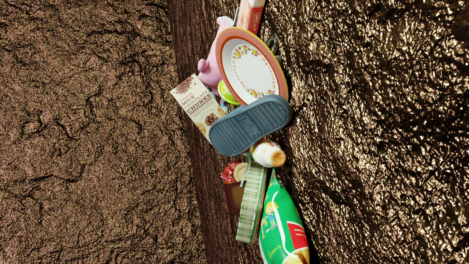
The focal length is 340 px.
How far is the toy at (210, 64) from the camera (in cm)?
104.5
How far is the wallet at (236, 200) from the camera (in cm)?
94.8
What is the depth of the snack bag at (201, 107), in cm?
106.8
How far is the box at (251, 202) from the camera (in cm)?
83.2
